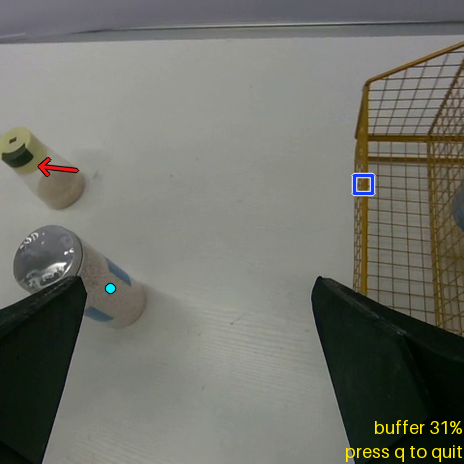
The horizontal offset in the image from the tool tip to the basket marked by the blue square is 5 in to the right.
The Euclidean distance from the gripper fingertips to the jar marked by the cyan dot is 9 in.
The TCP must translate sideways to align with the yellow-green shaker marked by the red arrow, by 7 in to the left.
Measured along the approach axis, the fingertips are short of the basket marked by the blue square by 5 in.
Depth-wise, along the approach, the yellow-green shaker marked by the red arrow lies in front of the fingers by 10 in.
